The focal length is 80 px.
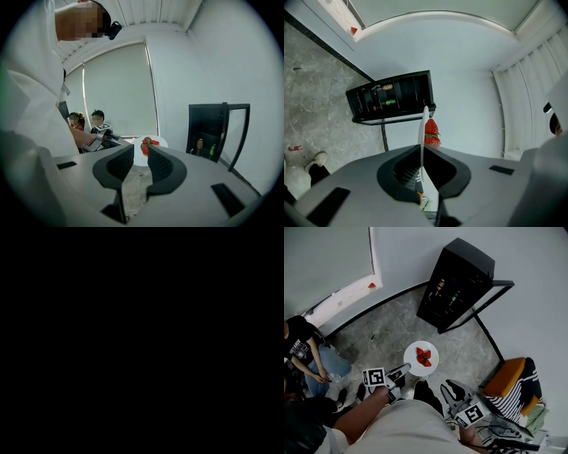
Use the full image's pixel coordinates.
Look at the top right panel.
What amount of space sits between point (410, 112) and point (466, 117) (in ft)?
3.541

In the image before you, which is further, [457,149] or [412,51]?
[457,149]

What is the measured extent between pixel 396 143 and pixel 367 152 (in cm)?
54.4

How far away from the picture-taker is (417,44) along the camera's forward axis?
65.5 cm

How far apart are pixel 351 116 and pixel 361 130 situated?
10.56 inches

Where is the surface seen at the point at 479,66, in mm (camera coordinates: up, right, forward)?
(914, 1061, 1165)

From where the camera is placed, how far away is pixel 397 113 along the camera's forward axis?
2.465 feet

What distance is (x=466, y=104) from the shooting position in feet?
4.405

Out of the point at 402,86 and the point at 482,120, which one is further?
the point at 482,120

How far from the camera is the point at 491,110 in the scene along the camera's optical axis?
1.325 metres

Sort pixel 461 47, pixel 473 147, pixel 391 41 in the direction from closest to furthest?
pixel 391 41 → pixel 461 47 → pixel 473 147

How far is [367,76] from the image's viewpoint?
986 mm

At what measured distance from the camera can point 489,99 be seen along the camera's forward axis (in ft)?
4.389

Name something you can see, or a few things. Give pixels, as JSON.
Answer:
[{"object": "plate", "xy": [423, 131]}]

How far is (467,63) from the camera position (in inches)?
42.09

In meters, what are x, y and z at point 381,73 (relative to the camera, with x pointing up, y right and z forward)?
(0.660, -0.724, 1.031)

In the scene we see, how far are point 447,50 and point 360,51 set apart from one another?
109.4 centimetres

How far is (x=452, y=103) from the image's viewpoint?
1.350m
